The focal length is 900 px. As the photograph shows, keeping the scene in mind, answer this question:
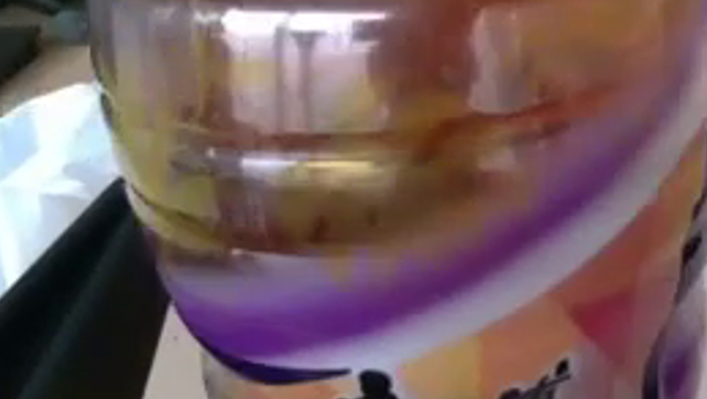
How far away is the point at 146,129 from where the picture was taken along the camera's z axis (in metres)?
0.08

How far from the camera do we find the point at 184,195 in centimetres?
8.1

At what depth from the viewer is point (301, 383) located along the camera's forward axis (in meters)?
0.09

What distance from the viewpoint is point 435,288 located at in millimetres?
76

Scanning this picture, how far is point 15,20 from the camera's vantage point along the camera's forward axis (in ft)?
2.04

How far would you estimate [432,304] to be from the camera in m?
0.08

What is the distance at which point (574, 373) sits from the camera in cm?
8.3

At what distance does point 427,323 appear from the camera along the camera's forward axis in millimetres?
79
